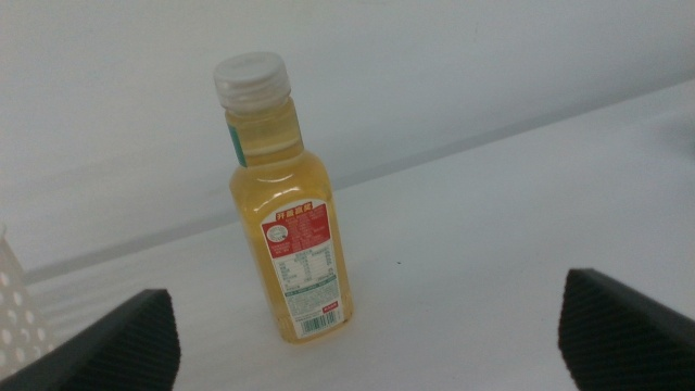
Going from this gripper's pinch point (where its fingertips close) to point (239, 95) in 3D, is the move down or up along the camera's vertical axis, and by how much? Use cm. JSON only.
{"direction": "up", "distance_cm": 8.5}

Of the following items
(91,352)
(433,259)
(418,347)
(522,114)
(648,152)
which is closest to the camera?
(91,352)

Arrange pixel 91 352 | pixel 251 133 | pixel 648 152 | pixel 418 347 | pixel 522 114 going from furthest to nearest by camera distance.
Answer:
pixel 522 114, pixel 648 152, pixel 418 347, pixel 251 133, pixel 91 352

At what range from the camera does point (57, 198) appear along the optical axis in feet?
1.622

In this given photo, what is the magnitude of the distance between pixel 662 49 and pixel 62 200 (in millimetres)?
712

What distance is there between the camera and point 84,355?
8.6 centimetres

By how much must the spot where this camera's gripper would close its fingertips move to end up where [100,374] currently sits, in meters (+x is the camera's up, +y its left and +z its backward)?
(-0.003, 0.049, 0.031)

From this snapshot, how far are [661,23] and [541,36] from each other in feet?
0.544

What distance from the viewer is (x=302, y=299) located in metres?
0.341

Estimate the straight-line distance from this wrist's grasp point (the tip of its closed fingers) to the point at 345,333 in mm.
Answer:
269

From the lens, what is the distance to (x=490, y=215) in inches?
18.45

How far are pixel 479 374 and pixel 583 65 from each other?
42.2 cm

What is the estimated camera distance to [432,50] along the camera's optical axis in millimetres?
523

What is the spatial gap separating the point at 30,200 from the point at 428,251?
1.286ft

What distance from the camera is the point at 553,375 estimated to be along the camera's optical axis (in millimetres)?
330

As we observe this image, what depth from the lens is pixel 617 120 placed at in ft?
1.849

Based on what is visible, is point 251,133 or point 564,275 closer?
point 251,133

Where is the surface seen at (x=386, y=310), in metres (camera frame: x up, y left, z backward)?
(-0.089, -0.026, -0.391)

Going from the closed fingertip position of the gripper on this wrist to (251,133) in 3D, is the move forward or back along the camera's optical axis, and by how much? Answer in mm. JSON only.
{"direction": "forward", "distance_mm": 162}

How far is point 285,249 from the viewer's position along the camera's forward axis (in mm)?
313

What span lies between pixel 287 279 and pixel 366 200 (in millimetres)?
206

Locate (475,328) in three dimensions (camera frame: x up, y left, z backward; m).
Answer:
(-0.098, -0.091, -0.369)

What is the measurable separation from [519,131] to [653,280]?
0.286 m

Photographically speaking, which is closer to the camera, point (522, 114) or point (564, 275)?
point (564, 275)

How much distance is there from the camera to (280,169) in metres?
0.295

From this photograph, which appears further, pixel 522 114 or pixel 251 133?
pixel 522 114

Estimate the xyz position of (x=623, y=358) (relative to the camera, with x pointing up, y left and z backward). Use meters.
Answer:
(-0.031, -0.052, -0.094)
